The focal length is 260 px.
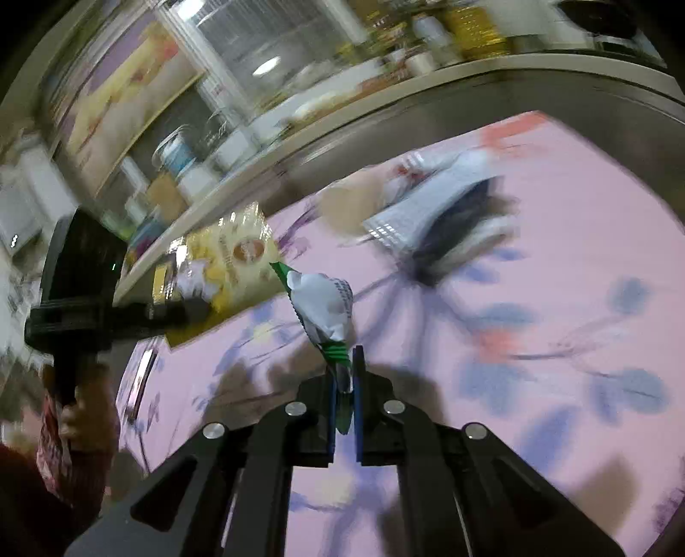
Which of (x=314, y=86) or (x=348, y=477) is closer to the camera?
(x=348, y=477)

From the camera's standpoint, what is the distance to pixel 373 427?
2.84 inches

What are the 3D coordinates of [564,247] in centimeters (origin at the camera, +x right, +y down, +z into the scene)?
(17.3, -3.5, 15.3)

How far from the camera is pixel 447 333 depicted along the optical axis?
0.559 feet

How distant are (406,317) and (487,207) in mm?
136

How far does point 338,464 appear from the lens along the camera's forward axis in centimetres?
15.0

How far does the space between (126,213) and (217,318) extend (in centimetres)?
166.2

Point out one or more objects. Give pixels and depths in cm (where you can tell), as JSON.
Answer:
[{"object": "pink tablecloth", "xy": [578, 223]}, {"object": "paper cup", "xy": [351, 202], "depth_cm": 26.7}, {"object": "grey counter", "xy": [471, 86], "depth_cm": 53.4}, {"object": "dark packet", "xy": [445, 219], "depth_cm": 17.9}]

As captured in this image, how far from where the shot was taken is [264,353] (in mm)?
260

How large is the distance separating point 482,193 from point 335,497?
0.821ft

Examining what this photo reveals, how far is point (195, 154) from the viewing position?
3.314 feet

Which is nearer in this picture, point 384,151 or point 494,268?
point 494,268

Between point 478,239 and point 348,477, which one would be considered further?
point 478,239

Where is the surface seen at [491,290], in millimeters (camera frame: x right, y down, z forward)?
(106, -1, 171)

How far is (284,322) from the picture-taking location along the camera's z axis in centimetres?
27.5

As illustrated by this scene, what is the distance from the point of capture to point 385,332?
0.199 meters

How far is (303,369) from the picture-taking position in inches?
8.58

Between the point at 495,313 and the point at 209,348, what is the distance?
1.141 ft
